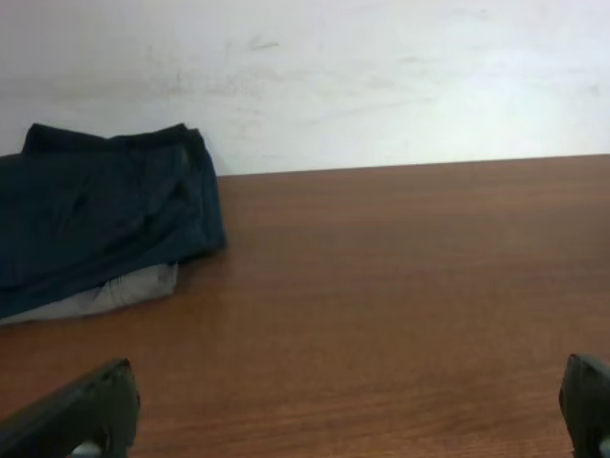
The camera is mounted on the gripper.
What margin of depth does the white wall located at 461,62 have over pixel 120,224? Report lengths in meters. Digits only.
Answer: 0.120
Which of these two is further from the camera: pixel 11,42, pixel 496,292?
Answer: pixel 11,42
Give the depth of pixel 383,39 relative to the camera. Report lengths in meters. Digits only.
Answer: 0.543
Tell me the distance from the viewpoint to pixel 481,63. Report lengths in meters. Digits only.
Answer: 0.552
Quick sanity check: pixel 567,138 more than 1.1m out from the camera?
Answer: nope
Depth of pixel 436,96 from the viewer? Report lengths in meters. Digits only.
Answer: 0.574
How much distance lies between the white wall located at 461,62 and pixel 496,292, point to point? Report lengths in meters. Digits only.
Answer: 0.331
